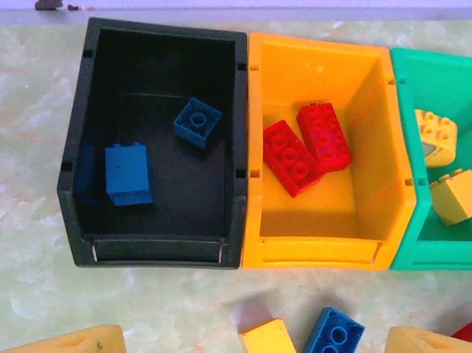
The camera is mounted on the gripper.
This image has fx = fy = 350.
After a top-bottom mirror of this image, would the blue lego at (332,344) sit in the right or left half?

right

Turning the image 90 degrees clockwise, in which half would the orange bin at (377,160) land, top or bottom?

bottom

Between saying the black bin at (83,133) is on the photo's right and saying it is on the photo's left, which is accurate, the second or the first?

the second

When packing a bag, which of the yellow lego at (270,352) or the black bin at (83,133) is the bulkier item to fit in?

the black bin

